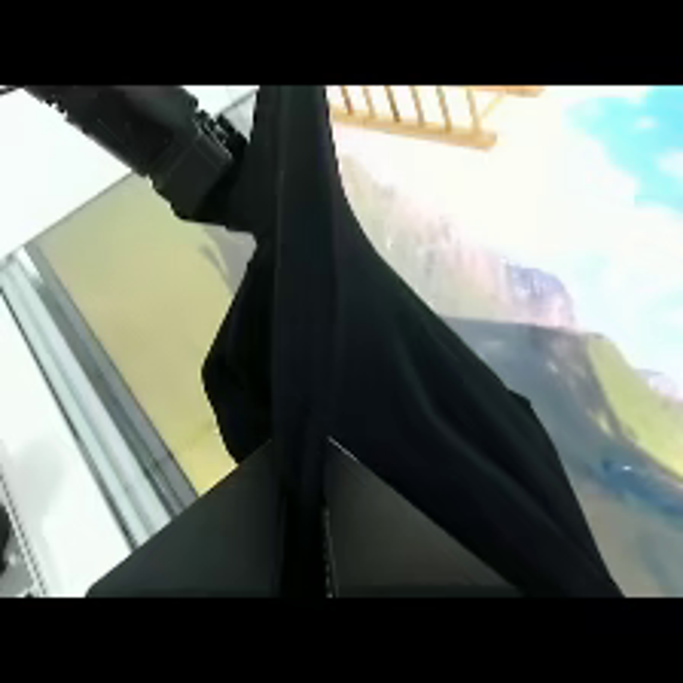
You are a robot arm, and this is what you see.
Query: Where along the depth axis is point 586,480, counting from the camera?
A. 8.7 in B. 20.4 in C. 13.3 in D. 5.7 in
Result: B.
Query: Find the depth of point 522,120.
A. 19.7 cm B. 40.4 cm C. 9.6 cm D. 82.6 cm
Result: D.
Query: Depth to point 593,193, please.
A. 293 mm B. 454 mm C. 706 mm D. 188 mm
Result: C.
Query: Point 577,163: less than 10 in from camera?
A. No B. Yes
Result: A.
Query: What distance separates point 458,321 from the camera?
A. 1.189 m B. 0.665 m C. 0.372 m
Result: B.
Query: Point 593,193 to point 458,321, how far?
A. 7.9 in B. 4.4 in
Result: A.
